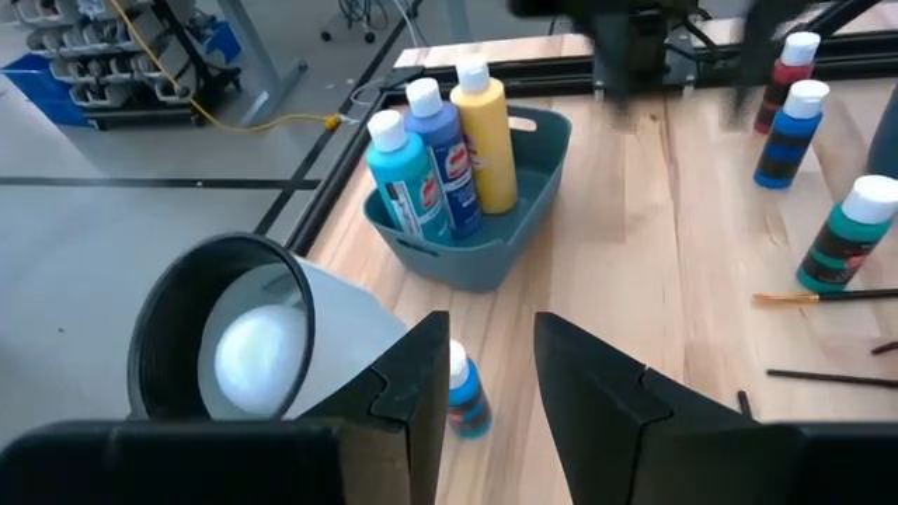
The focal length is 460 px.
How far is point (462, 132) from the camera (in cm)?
41.1
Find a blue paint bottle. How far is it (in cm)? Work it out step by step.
Position in the image: (800, 117)
Edge pixels: (766, 186), (815, 81)
Span in the image = √((815 − 766)² + (186 − 81)²) = 116 px
Physical span ≈ 10.0 cm
Depth = focal length × physical span / span in the image = 460 × 10.0 / 116 = 39.7 cm
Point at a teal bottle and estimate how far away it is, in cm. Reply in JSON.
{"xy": [862, 216], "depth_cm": 31.0}
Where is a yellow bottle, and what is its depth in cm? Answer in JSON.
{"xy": [479, 93], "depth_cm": 39.9}
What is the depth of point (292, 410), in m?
0.202
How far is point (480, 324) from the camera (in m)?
0.412
